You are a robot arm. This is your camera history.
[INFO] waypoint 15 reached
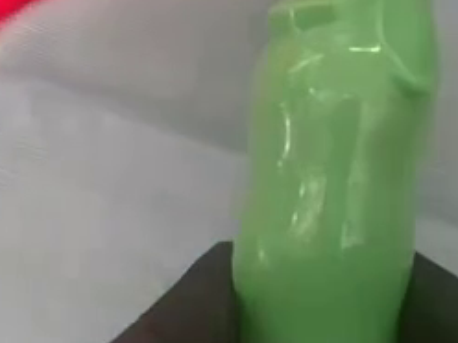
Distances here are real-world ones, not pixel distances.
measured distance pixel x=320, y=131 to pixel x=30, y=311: 4 inches
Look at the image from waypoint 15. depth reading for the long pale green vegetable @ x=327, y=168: 3 inches
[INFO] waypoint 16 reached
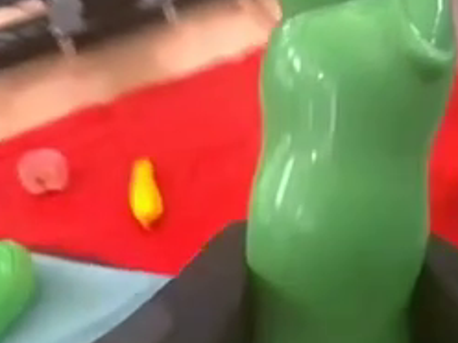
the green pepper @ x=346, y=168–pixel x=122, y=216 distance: 12 inches
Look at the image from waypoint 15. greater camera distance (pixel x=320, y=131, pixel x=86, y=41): pixel x=86, y=41
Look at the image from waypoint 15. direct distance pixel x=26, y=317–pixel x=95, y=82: 2 inches
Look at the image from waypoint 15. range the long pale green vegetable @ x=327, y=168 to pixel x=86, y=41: 3 inches
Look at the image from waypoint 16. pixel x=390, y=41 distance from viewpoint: 3 inches
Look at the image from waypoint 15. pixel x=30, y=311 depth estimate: 5 inches
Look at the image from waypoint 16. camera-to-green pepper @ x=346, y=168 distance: 3 inches
